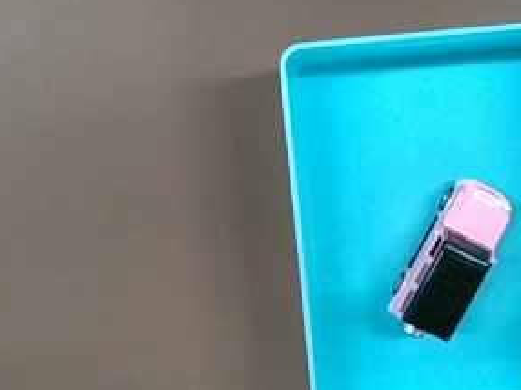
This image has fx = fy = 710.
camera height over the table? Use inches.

22.8 in

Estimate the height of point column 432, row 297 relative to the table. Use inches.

1.9 in

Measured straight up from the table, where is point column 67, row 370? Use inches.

0.0 in

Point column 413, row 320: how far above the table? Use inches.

1.9 in

